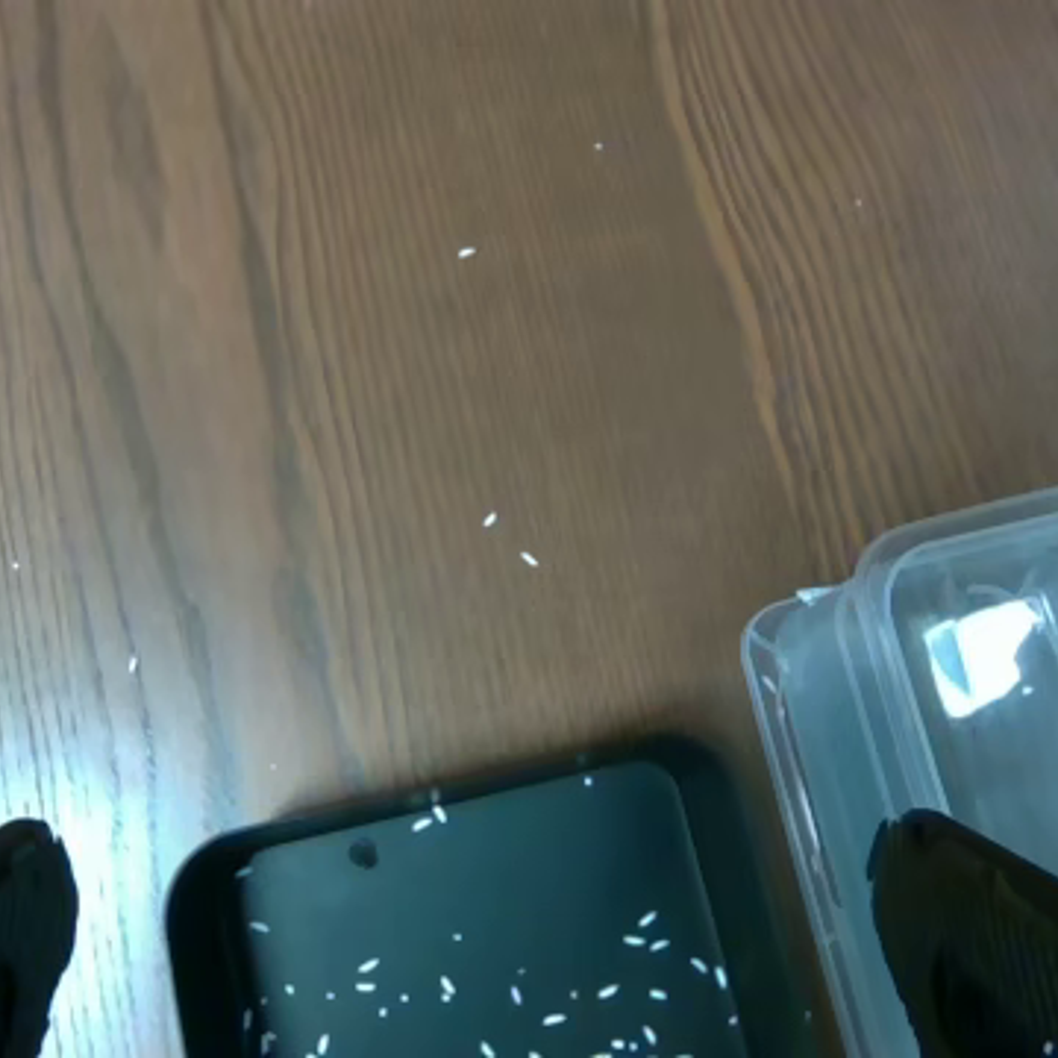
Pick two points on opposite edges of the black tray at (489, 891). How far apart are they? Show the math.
Actual span: about 20.3 cm
Opposite edges: (173, 974), (761, 890)
Span in pixels = sqrt((761 - 173)^2 + (974 - 890)^2) = 594 px
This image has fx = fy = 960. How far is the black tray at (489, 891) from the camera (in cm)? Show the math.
Depth = focal length * actual span / span in pixels = 960 * 20.3 / 594 = 32.8 cm
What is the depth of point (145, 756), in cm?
33.4
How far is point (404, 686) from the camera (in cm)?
34.6
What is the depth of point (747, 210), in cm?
39.9
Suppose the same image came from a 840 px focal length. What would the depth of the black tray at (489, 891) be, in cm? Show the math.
Depth = focal length * actual span / span in pixels = 840 * 20.3 / 594 = 28.7 cm
